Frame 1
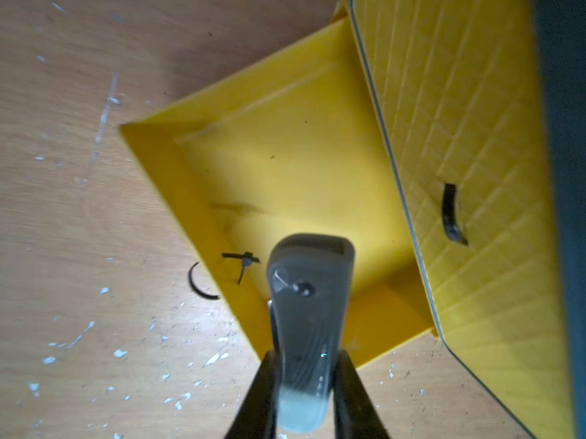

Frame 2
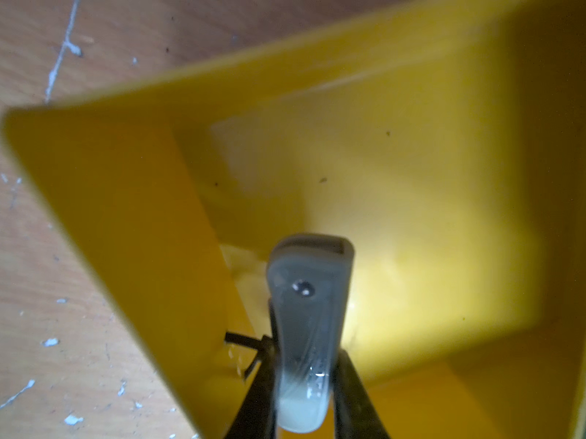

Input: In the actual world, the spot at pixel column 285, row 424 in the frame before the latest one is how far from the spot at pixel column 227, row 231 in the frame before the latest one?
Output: 14.8 cm
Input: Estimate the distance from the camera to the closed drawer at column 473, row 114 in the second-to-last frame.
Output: 6.7 cm
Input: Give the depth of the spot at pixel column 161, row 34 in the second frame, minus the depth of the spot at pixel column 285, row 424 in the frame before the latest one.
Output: 3.0 cm
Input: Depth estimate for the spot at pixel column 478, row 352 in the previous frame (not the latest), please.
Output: 11.6 cm
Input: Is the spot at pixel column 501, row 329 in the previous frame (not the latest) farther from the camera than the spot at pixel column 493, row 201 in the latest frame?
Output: nope
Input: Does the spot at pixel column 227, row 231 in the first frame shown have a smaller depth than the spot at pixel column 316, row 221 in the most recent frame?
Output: nope
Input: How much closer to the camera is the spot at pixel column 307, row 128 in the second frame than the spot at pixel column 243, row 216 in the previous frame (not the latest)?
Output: 8.6 cm
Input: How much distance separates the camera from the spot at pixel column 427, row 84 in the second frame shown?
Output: 10.8 cm
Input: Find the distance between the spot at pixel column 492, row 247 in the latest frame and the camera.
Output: 14.0 cm
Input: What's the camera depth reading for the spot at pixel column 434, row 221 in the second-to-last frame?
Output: 10.9 cm
